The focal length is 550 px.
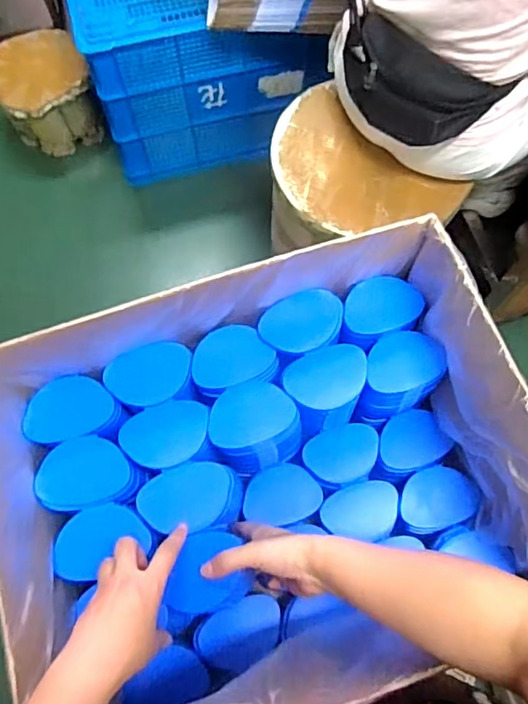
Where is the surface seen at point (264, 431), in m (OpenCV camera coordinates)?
(0.002, 0.087, 0.600)

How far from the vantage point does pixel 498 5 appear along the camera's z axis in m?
0.750

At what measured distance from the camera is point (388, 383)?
2.050 feet

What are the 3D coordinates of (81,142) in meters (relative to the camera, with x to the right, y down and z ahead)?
(-0.554, -0.640, 1.702)

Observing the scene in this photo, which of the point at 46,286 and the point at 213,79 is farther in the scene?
the point at 46,286

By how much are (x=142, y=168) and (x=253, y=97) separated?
390 millimetres

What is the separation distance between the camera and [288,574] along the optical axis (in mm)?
497

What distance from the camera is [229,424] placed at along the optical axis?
1.958ft

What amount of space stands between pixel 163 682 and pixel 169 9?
139.7 centimetres

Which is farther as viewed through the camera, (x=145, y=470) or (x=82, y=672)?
(x=145, y=470)

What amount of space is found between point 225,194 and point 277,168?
64.5 cm

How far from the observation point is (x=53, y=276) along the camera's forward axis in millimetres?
1881

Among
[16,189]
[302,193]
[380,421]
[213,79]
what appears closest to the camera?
[380,421]

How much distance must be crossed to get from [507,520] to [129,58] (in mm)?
1305

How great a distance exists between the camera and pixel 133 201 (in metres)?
1.779

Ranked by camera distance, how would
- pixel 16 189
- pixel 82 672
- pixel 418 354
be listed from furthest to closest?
pixel 16 189 → pixel 418 354 → pixel 82 672

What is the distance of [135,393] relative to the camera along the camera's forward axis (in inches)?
24.18

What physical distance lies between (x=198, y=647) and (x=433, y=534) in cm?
29.6

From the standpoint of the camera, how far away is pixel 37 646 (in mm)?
448

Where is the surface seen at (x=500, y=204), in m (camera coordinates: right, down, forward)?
(0.596, -0.372, 1.363)

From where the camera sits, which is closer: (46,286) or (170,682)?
(170,682)

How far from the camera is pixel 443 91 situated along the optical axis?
863 mm

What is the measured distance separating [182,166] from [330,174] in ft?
2.379
